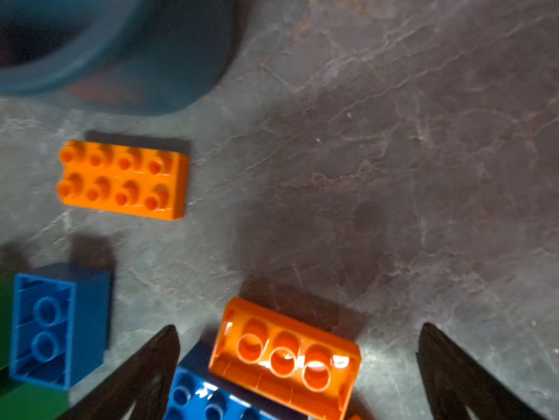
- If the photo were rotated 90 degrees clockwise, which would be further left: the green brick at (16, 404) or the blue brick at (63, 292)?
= the green brick
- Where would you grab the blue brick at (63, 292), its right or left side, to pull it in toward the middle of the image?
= right
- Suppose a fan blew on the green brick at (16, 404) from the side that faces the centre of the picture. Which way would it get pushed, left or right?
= left
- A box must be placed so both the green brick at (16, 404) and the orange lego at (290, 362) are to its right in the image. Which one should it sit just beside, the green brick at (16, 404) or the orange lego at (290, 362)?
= the green brick
